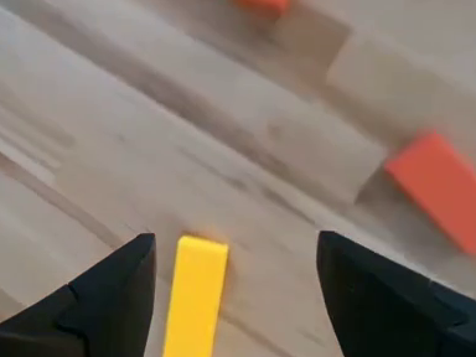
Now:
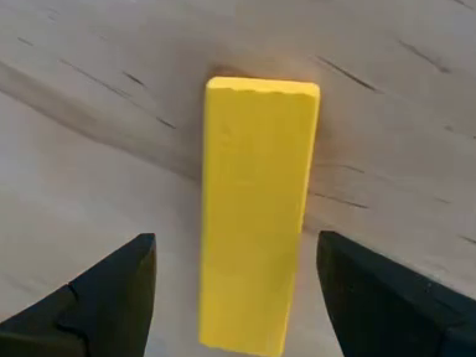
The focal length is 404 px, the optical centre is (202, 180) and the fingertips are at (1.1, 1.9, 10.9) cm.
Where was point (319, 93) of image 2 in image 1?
[227, 251]
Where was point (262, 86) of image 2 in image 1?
[201, 244]
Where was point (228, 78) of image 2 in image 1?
[187, 238]
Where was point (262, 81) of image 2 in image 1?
[203, 241]
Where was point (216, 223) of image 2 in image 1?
[175, 305]
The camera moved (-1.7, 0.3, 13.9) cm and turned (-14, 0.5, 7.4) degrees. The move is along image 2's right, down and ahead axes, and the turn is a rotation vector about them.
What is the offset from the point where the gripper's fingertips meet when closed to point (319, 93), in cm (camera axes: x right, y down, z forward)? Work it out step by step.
Match in image 1: (227, 251)
Lens distortion: small
With the camera's turn undone = (227, 251) rotated by (14, -0.5, -7.4) degrees = (226, 148)
Disparity in x = 226 - 319 = -93 px
Pixels from centre = 226 - 202 = 24 px
Depth = (focal length * move right - pixels from centre * move ahead) / disparity = (404 * (-1.7) - 24 * 13.9) / (-93) = (-686.8 - 333.6) / (-93) = -1020.4 / (-93) = 11.0 cm
Right of the camera = (x - centre x) * depth / focal length = (319 - 202) * 11.0 / 404 = 3.2 cm
Down from the camera = (y - centre y) * depth / focal length = (93 - 180) * 11.0 / 404 = -2.4 cm
Offset = (right, down, depth) - fingertips = (3.2, -2.4, 11.0) - (1.1, 1.9, 10.9) = (2.1, -4.3, 0.1) cm
Between the fingers? no
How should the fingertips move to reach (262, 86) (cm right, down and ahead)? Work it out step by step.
Match in image 1: (201, 244)
Lens distortion: small
With the camera's turn undone = (201, 244) rotated by (14, -0.5, -7.4) degrees = (199, 145)
Disparity in x = 199 - 262 = -63 px
Pixels from centre = 199 - 202 = -3 px
Depth = (focal length * move right - pixels from centre * move ahead) / disparity = (404 * (-1.7) - (-3) * 13.9) / (-63) = (-686.8 - (-41.7)) / (-63) = -645.1 / (-63) = 10.2 cm
Right of the camera = (x - centre x) * depth / focal length = (262 - 202) * 10.2 / 404 = 1.5 cm
Down from the camera = (y - centre y) * depth / focal length = (86 - 180) * 10.2 / 404 = -2.4 cm
Offset = (right, down, depth) - fingertips = (1.5, -2.4, 10.2) - (1.1, 1.9, 10.9) = (0.4, -4.3, -0.7) cm
Between the fingers? no
